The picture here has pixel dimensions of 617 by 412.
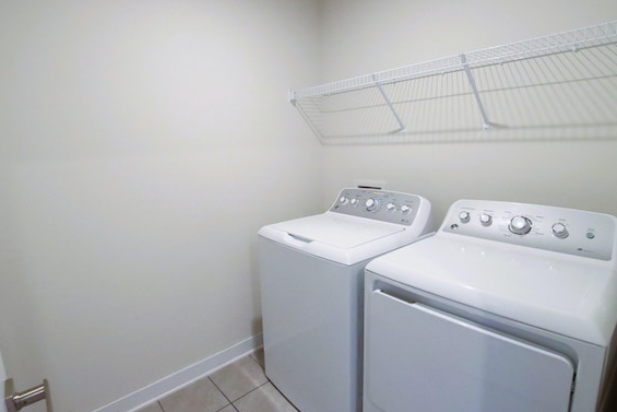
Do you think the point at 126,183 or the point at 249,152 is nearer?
the point at 126,183

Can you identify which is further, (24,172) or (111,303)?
(111,303)

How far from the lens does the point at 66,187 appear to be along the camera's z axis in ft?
4.39

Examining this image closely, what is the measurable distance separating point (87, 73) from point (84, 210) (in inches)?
24.4

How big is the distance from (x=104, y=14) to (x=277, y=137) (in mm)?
1105

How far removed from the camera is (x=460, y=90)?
1613 mm

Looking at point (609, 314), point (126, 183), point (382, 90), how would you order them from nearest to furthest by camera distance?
point (609, 314) < point (126, 183) < point (382, 90)

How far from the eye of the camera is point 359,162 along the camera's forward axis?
215cm

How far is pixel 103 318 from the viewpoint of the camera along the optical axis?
150 centimetres

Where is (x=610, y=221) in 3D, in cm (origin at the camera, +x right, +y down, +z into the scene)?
(107, 5, 116)

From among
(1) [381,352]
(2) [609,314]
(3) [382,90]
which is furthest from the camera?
(3) [382,90]

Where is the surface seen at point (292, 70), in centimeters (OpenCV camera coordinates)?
(-12, -93, 213)

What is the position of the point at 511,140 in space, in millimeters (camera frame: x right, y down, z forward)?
(938, -304, 1493)

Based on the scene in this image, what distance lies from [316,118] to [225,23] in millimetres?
874

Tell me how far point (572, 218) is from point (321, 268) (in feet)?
3.14

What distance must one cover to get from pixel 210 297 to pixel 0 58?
1484 millimetres

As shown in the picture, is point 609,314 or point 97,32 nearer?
point 609,314

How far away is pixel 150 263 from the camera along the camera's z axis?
1629 mm

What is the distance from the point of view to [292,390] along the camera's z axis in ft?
5.47

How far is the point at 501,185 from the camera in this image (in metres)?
1.55

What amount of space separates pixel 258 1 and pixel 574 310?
210 cm

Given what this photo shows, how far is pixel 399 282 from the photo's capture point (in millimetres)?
1094

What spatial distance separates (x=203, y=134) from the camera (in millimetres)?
1743
